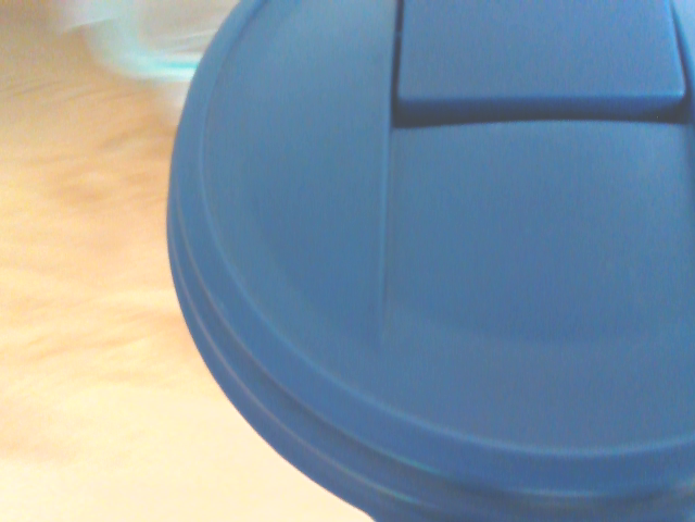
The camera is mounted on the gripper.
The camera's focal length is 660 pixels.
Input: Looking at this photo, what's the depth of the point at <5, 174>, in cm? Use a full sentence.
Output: Relative to the camera, the point at <5, 174> sits at a depth of 42.1 cm.
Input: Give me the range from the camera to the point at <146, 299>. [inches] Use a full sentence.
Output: The depth of the point at <146, 299> is 15.8 in.
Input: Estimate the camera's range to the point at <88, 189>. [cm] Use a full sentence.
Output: The point at <88, 189> sits 42.0 cm from the camera.
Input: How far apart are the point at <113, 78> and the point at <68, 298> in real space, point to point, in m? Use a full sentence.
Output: As the crow flies, the point at <113, 78> to the point at <68, 298> is 0.151 m.
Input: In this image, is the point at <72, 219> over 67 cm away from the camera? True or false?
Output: false
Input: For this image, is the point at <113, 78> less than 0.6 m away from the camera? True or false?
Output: true
